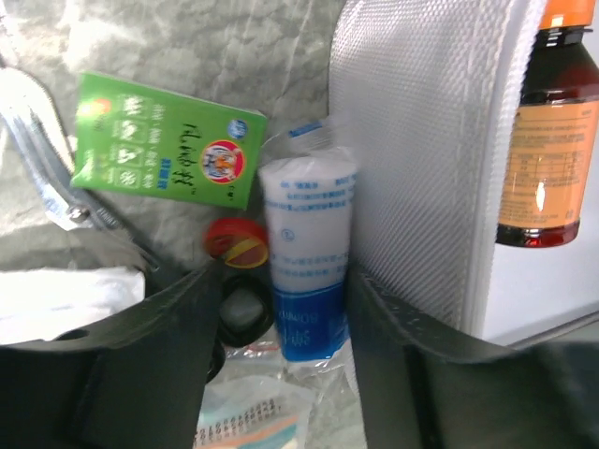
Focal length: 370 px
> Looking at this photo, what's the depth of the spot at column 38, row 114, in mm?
117 mm
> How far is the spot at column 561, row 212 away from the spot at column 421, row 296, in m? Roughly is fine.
0.08 m
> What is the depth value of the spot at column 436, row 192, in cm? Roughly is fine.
10 cm
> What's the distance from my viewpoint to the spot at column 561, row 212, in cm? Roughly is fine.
14 cm
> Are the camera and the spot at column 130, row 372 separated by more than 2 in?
yes
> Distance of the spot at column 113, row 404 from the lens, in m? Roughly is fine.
0.06 m
